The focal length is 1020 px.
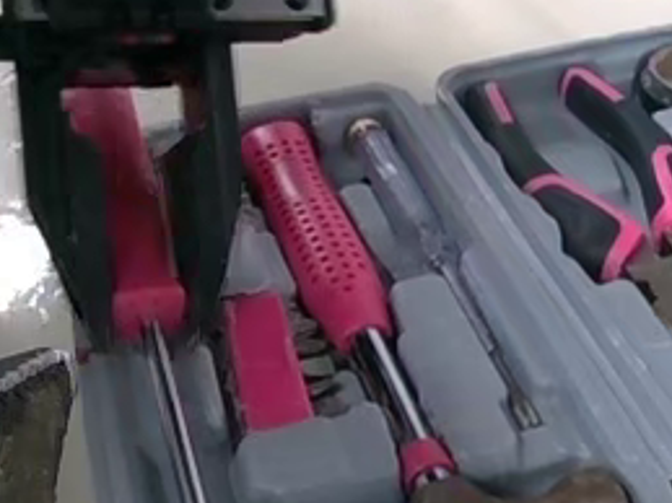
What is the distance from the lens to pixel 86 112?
0.906 ft

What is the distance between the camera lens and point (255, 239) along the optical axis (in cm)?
28.4

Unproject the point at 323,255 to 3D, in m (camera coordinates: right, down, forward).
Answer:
(-0.004, 0.001, 0.276)

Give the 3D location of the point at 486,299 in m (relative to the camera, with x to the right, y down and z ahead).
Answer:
(0.039, 0.013, 0.268)

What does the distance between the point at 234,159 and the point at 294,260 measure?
3.9 centimetres

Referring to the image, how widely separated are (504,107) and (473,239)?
0.222 ft

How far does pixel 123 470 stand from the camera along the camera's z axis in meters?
0.227

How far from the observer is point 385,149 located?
0.321m

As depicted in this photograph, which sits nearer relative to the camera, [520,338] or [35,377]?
[35,377]

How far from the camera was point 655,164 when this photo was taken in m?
0.306

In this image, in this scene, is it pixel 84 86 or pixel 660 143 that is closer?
pixel 84 86

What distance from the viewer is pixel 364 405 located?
0.783ft

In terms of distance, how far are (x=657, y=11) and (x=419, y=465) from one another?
0.278m

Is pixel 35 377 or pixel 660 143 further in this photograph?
pixel 660 143

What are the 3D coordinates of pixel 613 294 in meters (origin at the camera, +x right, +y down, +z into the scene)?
(0.072, 0.011, 0.265)

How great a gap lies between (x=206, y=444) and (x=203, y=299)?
39 millimetres

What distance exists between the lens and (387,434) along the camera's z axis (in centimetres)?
23.2

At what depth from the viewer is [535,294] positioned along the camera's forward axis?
26.4cm

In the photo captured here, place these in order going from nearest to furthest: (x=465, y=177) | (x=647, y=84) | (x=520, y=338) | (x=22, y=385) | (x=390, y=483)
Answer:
(x=22, y=385), (x=390, y=483), (x=520, y=338), (x=465, y=177), (x=647, y=84)

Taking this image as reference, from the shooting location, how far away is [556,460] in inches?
8.97

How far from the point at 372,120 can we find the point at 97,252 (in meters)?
0.123

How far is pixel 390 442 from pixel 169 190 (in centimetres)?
8.6

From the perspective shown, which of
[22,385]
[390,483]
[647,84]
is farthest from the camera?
[647,84]
